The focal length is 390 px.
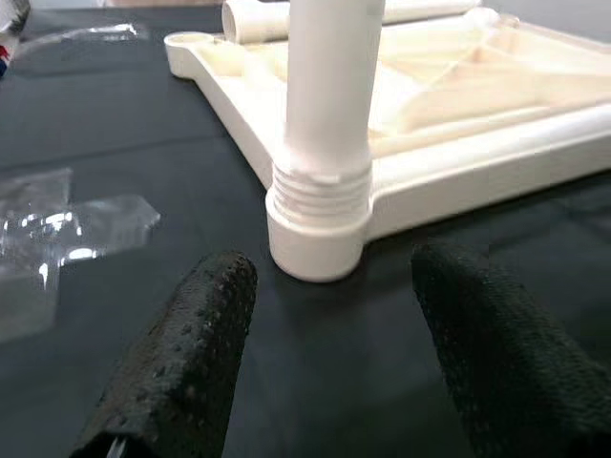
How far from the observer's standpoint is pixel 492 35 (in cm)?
41.3

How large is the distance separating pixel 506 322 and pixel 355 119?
0.357ft

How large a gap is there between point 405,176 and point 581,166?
162 mm

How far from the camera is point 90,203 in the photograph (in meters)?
0.244

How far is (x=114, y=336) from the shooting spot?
174mm

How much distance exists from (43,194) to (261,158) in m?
0.144

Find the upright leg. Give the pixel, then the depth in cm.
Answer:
(330, 114), 15.3 cm

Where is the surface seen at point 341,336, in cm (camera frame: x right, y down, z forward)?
(1.4, 5.1, 17.9)

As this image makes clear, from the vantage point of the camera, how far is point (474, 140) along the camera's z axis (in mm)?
242

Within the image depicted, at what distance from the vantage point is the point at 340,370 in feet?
0.546

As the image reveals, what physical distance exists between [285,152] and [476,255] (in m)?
0.109

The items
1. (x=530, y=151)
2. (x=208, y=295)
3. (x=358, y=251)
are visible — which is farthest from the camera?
(x=530, y=151)

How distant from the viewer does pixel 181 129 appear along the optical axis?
1.066 ft

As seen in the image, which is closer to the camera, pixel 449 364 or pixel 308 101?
pixel 449 364

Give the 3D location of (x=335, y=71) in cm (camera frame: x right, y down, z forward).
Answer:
(0.9, -5.8, 14.2)

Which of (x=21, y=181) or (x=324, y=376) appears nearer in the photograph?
(x=324, y=376)

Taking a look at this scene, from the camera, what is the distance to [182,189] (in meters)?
0.261

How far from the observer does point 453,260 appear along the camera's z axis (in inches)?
3.31
